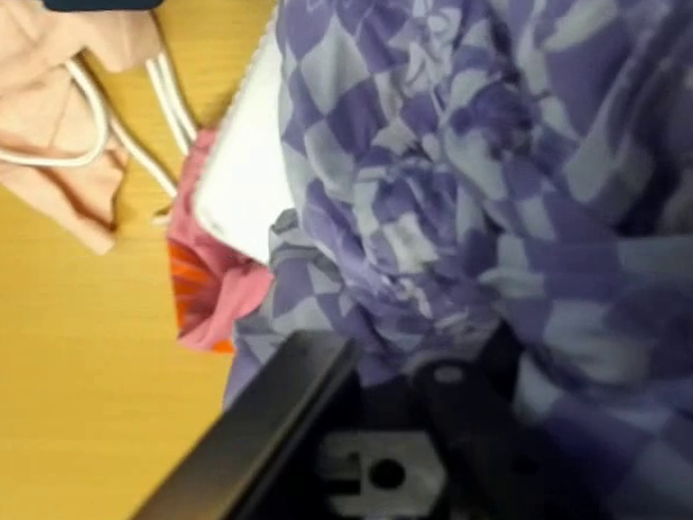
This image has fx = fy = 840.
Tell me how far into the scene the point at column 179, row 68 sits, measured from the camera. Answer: 18.8 in
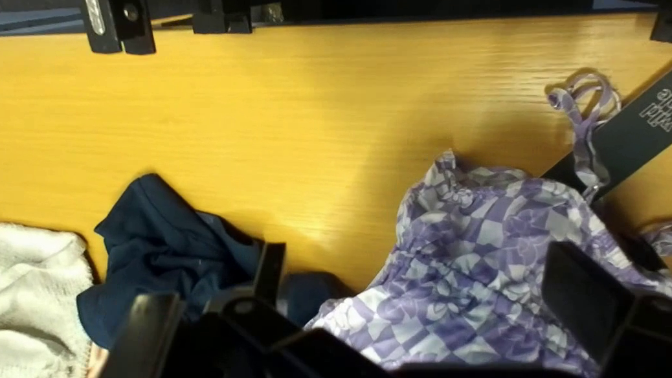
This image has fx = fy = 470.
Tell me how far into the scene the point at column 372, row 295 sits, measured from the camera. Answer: 8.9 in
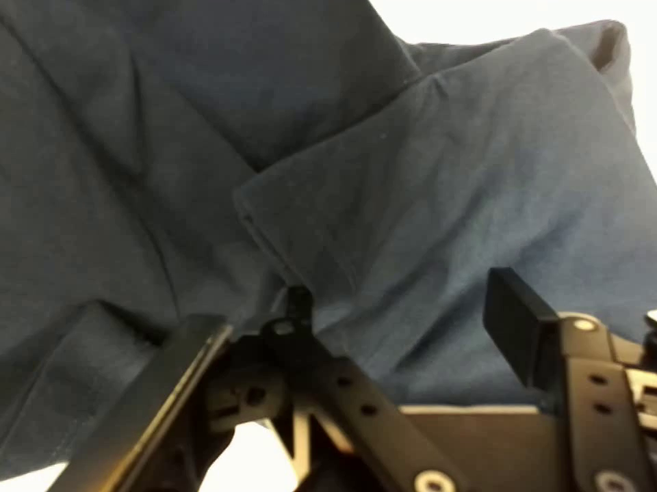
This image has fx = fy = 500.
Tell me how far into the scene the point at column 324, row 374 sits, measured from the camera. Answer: 3.8 in
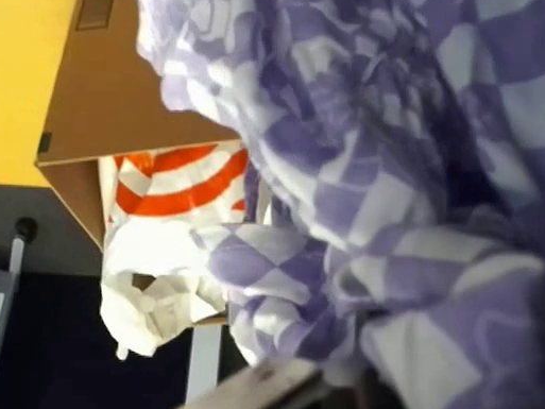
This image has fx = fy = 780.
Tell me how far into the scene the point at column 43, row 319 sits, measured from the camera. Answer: 102.8 in
